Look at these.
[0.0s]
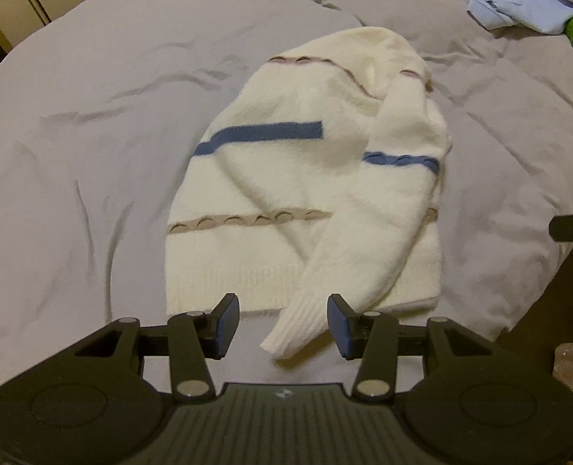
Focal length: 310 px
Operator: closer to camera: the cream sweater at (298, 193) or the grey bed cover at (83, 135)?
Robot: cream sweater
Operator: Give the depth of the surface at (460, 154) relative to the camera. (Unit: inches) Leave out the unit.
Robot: 15.0
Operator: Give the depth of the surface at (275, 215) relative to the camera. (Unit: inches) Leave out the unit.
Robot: 13.2
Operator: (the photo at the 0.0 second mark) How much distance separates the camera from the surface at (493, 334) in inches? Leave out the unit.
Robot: 12.2
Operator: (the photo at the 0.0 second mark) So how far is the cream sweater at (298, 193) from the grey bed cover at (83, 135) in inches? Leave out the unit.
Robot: 15.7
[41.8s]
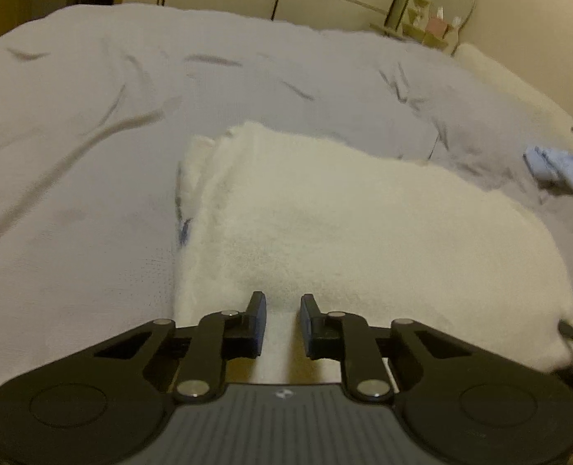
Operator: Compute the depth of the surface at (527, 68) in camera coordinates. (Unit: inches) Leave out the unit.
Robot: 40.8
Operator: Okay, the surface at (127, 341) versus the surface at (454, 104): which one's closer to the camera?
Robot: surface at (127, 341)
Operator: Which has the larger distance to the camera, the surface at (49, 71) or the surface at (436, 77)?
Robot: surface at (436, 77)
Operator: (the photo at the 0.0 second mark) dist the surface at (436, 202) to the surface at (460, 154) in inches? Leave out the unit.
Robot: 4.8
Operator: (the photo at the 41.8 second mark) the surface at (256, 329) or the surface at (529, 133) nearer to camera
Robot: surface at (256, 329)
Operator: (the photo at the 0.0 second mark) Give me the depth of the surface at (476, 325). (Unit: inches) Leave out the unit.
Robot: 12.1
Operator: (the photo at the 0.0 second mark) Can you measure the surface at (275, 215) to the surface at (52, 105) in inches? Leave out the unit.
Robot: 21.8
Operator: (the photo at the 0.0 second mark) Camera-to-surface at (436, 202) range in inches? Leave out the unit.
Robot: 12.8
